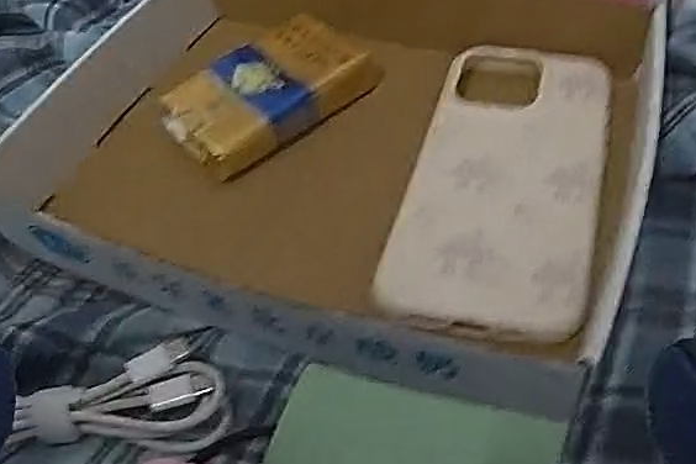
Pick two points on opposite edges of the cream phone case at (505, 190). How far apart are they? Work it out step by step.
True size ~ 7.0 cm
Endpoints: (411, 177), (598, 204)
Size in the image = sqrt((598 - 411)**2 + (204 - 177)**2) = 189 px
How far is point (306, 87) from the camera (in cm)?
32.3
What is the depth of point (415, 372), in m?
0.214
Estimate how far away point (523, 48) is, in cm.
33.5
